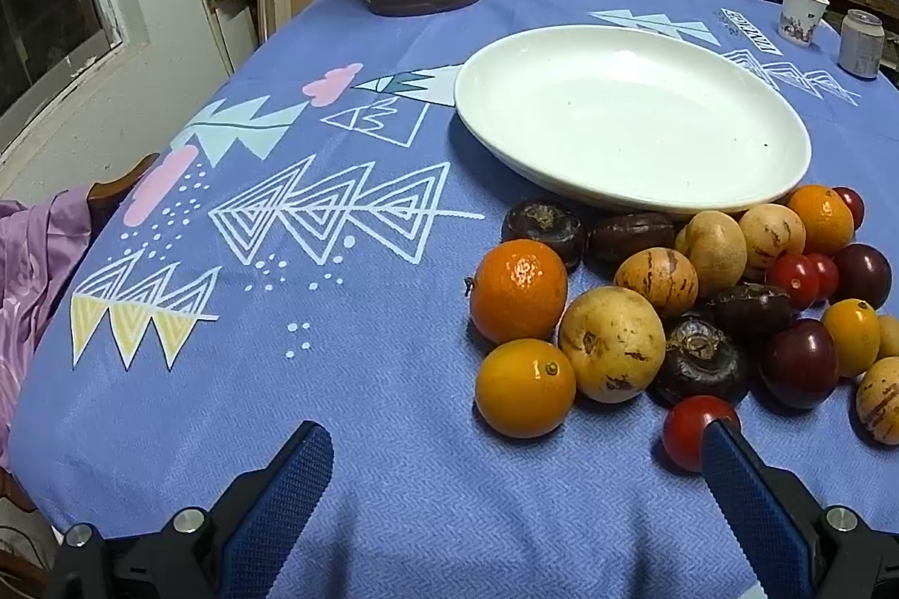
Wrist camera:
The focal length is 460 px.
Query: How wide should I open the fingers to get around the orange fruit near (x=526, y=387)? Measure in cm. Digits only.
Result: 3.7
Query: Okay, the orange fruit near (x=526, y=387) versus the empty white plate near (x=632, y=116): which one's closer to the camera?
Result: orange fruit
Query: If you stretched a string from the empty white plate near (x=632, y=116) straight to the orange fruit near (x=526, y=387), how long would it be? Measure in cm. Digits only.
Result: 24.4
